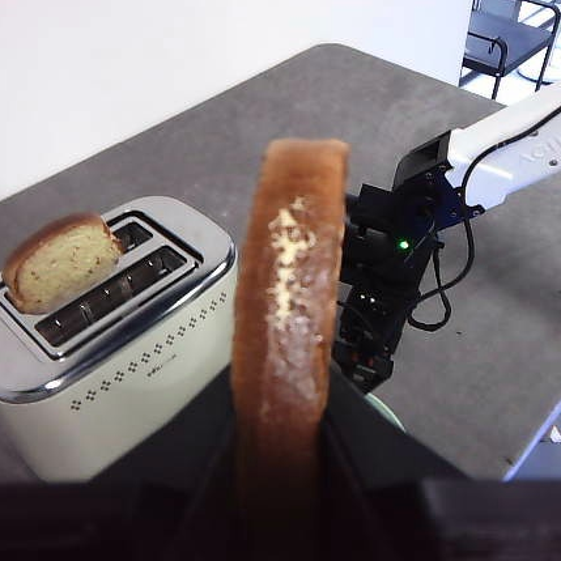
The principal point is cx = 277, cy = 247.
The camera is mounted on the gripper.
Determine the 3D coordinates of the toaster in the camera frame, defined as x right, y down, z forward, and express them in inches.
-6.1, 4.1, 18.4
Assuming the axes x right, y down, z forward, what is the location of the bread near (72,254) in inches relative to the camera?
-7.3, 0.2, 21.0
